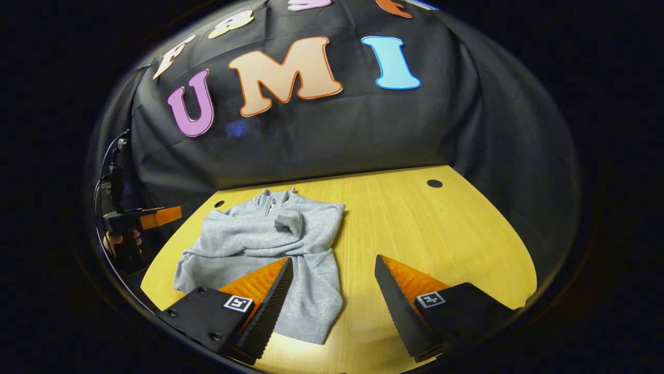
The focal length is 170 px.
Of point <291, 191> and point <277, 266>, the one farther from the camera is point <291, 191>.
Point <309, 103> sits 49 cm from the camera.
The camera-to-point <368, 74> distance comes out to 42 cm.
